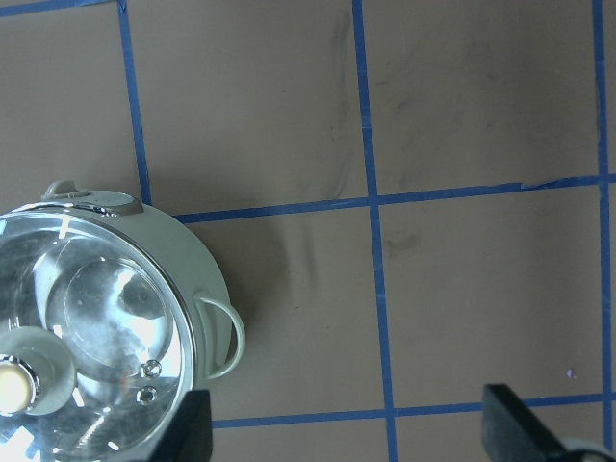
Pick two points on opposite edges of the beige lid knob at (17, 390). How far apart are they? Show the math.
True size ~ 3.3 cm
Edge pixels: (17, 363), (17, 411)
Size in pixels = 411 - 363 = 48 px
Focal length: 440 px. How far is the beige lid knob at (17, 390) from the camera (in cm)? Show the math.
Distance from the camera = focal length * true size / size in pixels = 440 * 3.3 / 48 = 30.2 cm
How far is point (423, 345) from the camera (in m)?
0.482
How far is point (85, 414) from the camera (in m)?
0.418
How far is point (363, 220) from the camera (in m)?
0.469
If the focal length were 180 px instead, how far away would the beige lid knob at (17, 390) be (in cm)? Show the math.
Distance from the camera = focal length * true size / size in pixels = 180 * 3.3 / 48 = 12.4 cm
